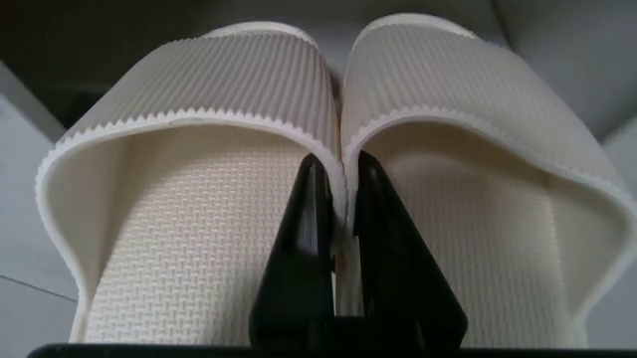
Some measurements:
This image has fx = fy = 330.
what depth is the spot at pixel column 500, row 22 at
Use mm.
Approximately 271 mm.
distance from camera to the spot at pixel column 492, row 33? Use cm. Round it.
That's 27 cm.
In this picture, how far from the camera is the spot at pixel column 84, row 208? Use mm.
Estimated at 110 mm.
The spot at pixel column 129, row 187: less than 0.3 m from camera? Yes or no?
Yes
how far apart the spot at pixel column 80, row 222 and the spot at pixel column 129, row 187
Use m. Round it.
approx 0.02 m
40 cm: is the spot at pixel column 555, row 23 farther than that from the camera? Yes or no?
No
